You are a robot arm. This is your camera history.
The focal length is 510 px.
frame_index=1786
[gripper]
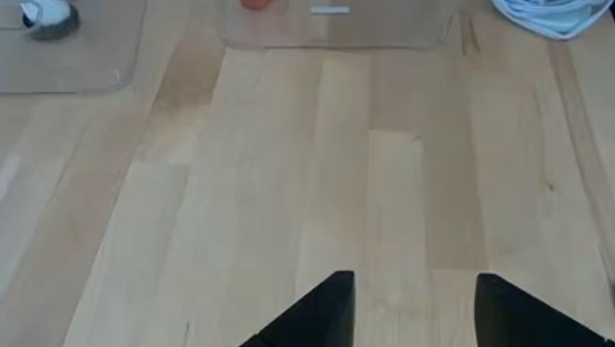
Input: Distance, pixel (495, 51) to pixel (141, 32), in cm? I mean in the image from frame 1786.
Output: 35.5cm
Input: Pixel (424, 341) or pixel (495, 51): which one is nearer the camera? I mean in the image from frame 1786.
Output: Pixel (424, 341)
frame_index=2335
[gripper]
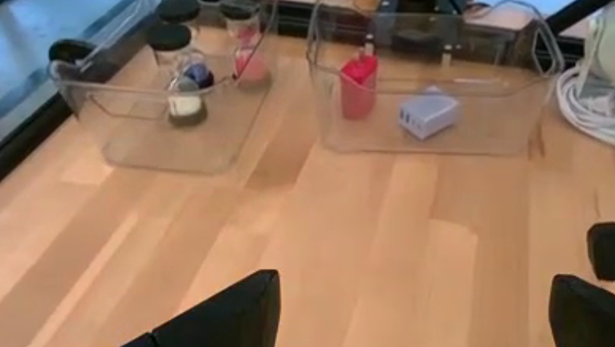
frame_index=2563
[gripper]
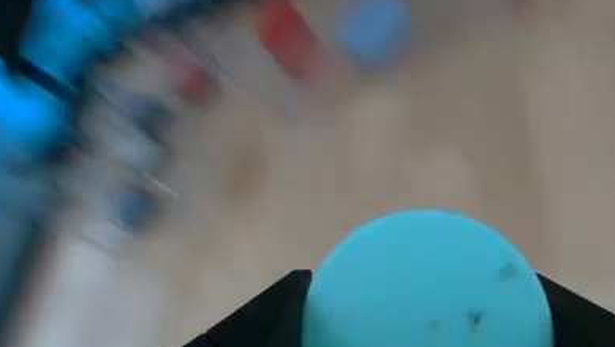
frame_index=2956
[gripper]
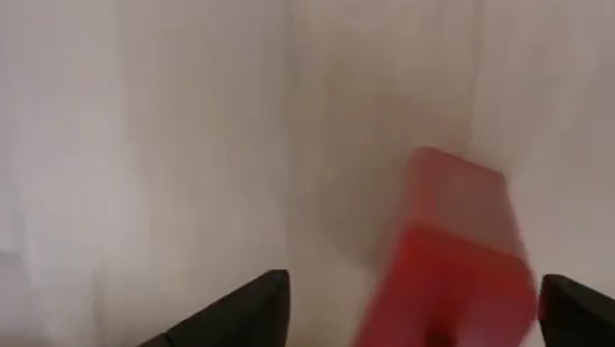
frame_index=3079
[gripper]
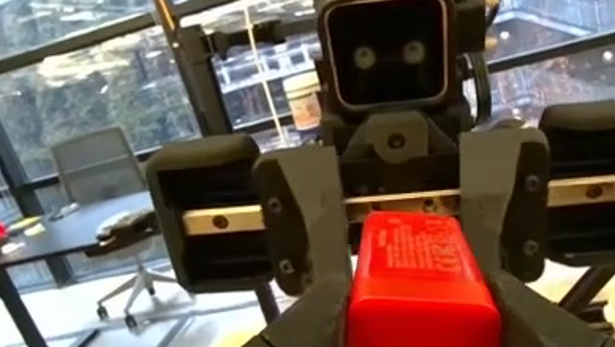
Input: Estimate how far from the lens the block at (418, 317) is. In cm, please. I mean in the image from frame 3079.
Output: 8.7cm
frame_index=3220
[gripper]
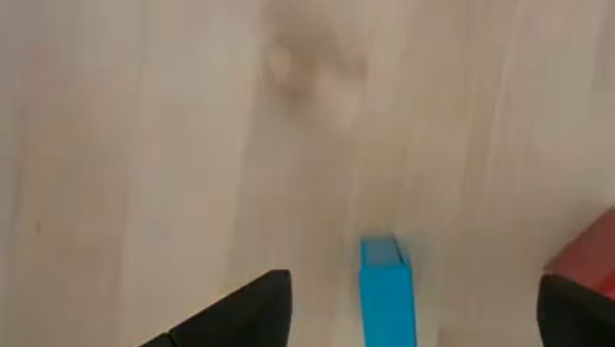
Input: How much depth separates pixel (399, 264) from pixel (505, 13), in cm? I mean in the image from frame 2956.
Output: 2.7cm
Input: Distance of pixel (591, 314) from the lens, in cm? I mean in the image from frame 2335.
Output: 8.2cm
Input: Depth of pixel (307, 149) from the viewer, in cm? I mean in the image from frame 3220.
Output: 21.8cm
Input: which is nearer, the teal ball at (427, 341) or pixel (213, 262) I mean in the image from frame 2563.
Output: The teal ball at (427, 341)
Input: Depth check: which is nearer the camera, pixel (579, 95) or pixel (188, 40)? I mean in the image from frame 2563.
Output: Pixel (579, 95)
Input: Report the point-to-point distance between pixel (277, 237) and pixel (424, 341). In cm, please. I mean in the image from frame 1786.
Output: 13.0cm
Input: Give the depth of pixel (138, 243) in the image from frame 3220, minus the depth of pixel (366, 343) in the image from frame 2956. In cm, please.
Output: 12.9cm
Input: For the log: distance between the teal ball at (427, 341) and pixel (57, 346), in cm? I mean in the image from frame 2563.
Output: 48.8cm
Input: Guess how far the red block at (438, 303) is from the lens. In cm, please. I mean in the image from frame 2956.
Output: 8.9cm
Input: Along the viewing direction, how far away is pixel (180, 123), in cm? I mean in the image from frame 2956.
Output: 14.8cm
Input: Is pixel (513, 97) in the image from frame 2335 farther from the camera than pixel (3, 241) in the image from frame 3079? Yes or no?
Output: No
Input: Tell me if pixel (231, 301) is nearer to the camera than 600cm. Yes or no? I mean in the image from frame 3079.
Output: Yes
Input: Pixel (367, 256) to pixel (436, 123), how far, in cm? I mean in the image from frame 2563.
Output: 31.7cm
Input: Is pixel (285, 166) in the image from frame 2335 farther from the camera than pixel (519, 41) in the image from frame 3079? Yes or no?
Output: No
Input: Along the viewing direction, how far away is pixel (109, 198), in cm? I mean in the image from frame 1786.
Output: 40.3cm
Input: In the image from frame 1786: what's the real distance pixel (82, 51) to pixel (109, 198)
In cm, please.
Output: 17.6cm
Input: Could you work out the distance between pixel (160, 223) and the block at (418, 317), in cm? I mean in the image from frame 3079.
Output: 13.8cm
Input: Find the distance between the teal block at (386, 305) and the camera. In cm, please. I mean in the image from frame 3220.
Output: 15.2cm
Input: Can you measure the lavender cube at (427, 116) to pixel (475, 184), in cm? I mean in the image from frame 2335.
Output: 8.6cm
